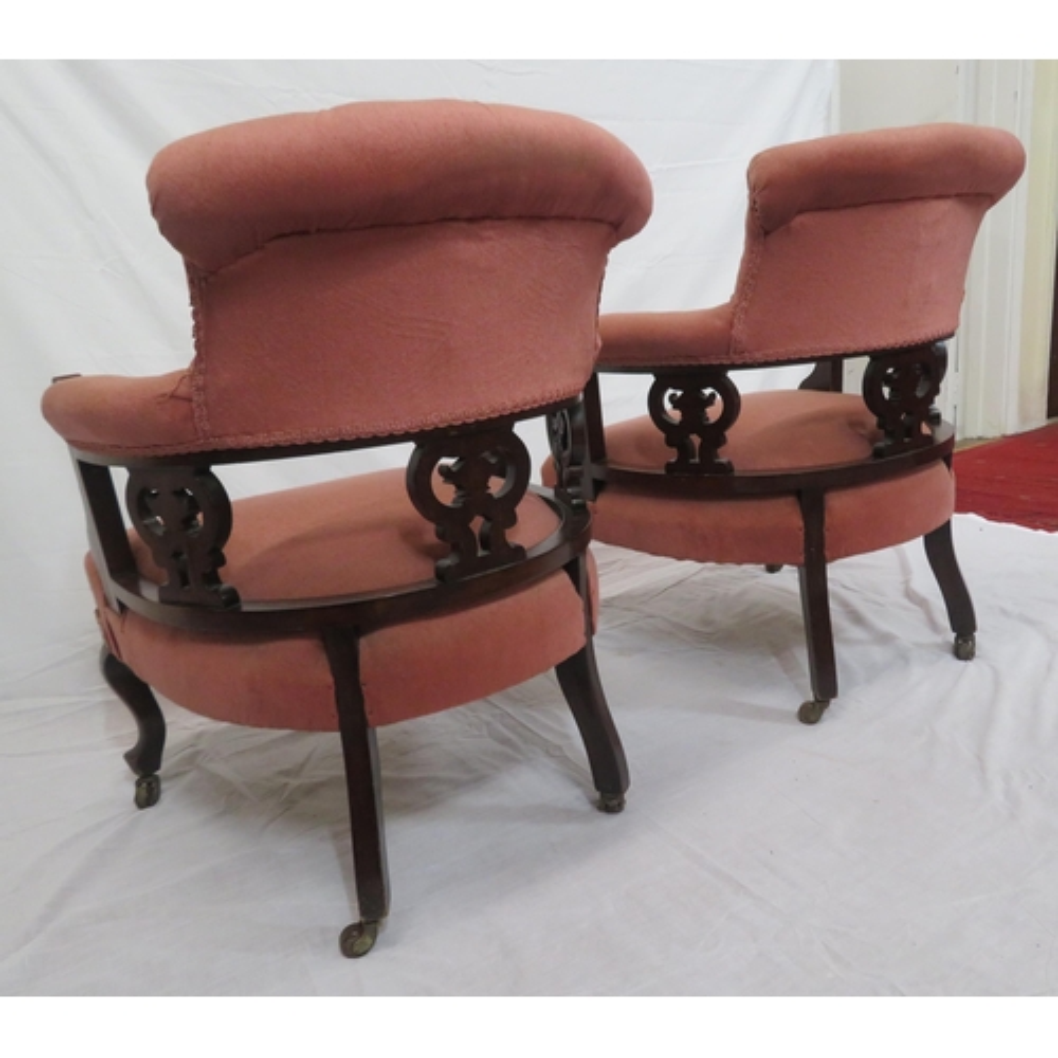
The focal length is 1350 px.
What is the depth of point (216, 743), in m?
1.795
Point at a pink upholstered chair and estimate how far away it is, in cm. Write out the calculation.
Position in the image: (335, 362)
Endpoints: (341, 946), (436, 102)
Apparent size = √((436 − 341)² + (946 − 102)²) = 849 px
True size ≈ 81.9 cm
Distance from the camera = focal length × true size ÷ apparent size = 1350 × 81.9 ÷ 849 = 130.2 cm
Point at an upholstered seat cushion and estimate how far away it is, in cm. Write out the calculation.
Position in the image: (350, 563)
Endpoints: (104, 627), (578, 602)
Apparent size = √((578 − 104)² + (627 − 602)²) = 475 px
True size ≈ 48.0 cm
Distance from the camera = focal length × true size ÷ apparent size = 1350 × 48.0 ÷ 475 = 136.4 cm
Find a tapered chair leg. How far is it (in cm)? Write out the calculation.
Position in the image: (358, 794)
Endpoints: (345, 629), (371, 946)
Apparent size = √((371 − 345)² + (946 − 629)²) = 318 px
True size ≈ 32.0 cm
Distance from the camera = focal length × true size ÷ apparent size = 1350 × 32.0 ÷ 318 = 135.8 cm
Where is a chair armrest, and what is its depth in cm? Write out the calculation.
Position in the image: (123, 413)
Endpoints: (41, 409), (193, 417)
Apparent size = √((193 − 41)² + (417 − 409)²) = 152 px
True size ≈ 14.5 cm
Distance from the camera = focal length × true size ÷ apparent size = 1350 × 14.5 ÷ 152 = 128.8 cm
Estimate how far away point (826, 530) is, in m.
1.690
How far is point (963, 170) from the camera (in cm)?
158.2
